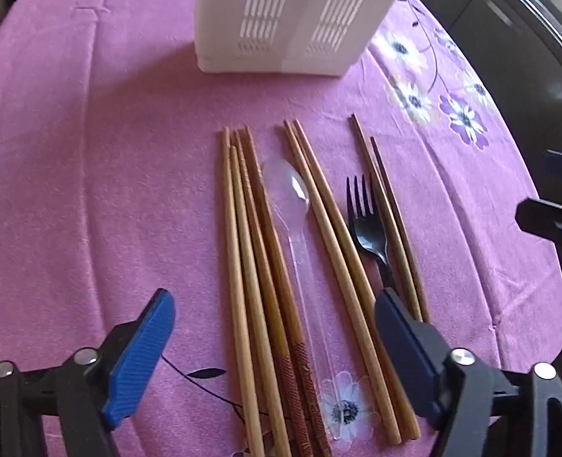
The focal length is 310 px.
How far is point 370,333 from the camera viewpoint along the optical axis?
184 mm

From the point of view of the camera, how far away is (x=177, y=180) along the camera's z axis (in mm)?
189

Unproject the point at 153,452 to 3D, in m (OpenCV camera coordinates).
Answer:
(-0.072, 0.129, 0.135)

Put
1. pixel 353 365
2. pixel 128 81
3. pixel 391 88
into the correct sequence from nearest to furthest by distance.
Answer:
1. pixel 353 365
2. pixel 128 81
3. pixel 391 88

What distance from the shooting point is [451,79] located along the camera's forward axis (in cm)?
30.2

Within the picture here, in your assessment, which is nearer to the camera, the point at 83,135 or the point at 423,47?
the point at 83,135

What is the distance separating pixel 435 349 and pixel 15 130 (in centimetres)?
28.7

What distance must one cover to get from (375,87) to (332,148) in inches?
3.61

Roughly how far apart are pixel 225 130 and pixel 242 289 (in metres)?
0.107

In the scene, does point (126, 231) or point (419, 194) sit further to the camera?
point (419, 194)

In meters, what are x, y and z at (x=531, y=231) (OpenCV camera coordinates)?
(0.129, 0.004, 0.124)

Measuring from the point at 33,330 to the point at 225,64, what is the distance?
0.754 ft

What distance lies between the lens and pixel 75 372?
6.1 centimetres

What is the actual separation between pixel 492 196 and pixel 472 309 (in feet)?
0.389

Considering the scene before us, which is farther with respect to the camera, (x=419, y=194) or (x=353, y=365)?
(x=419, y=194)

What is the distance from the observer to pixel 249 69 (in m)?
0.226

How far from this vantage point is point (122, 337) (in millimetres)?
77

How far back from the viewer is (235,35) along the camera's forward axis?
0.616 feet

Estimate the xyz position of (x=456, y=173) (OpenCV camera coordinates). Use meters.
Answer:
(0.160, -0.048, 0.250)

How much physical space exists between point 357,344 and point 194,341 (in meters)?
0.098

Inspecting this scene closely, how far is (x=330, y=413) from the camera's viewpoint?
0.541 ft

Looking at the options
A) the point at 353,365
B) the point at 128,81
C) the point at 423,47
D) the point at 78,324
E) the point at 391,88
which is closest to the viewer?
the point at 78,324

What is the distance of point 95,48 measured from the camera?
20.7 cm
